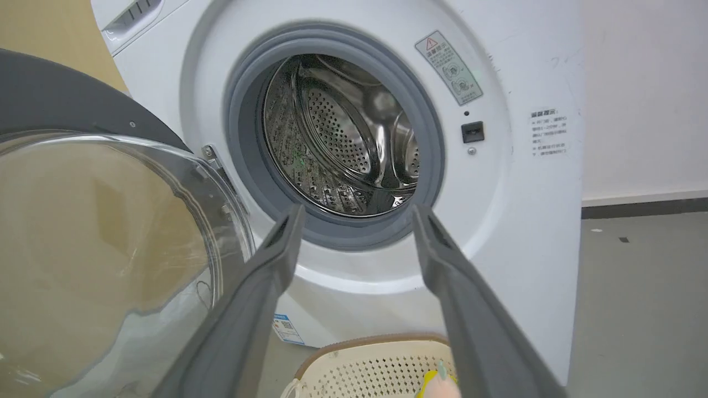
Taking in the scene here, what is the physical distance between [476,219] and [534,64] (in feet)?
0.611

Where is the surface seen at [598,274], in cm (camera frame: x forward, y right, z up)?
(61.9, 58.5, -18.3)

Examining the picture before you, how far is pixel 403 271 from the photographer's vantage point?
0.444 m

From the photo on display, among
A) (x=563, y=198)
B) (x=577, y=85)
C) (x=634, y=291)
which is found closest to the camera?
(x=577, y=85)

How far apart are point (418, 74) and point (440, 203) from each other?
0.164 m

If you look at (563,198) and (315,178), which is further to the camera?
(315,178)

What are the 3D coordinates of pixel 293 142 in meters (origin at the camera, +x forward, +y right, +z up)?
(0.720, -0.156, 0.147)

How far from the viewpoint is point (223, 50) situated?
1.176ft

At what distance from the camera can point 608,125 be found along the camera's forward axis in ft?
2.103

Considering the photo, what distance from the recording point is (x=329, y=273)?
0.515 meters

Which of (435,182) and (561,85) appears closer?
(561,85)

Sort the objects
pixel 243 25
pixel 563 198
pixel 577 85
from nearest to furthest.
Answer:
pixel 577 85 → pixel 563 198 → pixel 243 25

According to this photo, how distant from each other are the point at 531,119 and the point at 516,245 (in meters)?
0.157

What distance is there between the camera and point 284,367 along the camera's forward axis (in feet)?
2.225

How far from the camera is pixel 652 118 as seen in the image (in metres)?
0.602

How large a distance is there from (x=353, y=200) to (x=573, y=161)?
1.860 ft

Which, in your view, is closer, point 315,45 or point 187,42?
point 315,45

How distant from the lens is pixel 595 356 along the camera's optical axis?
479 mm

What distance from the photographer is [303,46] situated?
31.4cm

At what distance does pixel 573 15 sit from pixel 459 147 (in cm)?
15.0

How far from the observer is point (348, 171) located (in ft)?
2.638

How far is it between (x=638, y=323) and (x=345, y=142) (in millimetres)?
765

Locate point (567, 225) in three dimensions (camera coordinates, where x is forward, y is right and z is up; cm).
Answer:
(29.7, 24.1, -3.1)
